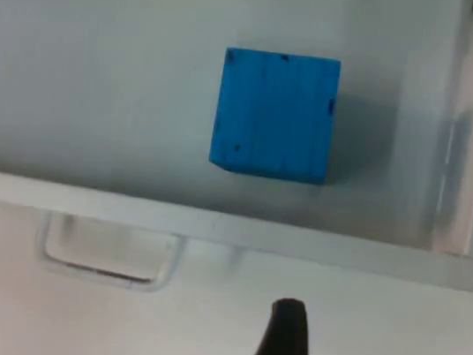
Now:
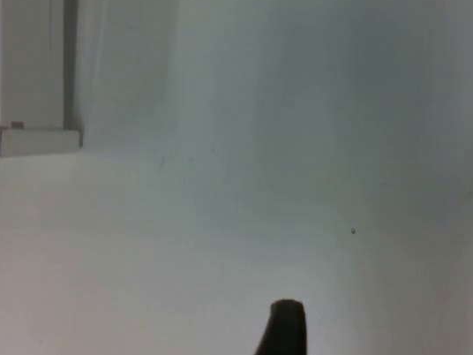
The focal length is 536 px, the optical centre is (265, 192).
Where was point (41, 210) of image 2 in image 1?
[378, 335]
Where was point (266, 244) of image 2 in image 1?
out of view
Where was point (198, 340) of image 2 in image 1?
out of view
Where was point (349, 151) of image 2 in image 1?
out of view
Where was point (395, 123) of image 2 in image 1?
out of view
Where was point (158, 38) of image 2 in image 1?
out of view
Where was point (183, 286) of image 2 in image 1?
out of view
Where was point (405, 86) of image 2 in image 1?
out of view
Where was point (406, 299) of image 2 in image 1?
out of view
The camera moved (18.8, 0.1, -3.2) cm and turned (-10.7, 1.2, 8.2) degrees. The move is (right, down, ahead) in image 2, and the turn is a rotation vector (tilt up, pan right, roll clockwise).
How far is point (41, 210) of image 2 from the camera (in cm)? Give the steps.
Same point in image 1: (378, 335)
Lens distortion: small
Without the rotation = (378, 335) rotated by (10.7, -1.2, -8.2) degrees = (375, 216)
Disparity in x = 375 − 41 = 334 px
Pixels from centre = 375 − 265 = 110 px
Depth = (focal length × move right − pixels from centre × move ahead) ÷ disparity = (536 × 18.8 − 110 × (-3.2)) ÷ 334 = (10076.8 − (-352)) ÷ 334 = 10428.8 ÷ 334 = 31.2 cm
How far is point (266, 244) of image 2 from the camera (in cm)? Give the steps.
Same point in image 1: out of view, so can't triangulate
Depth ≈ 30.0 cm
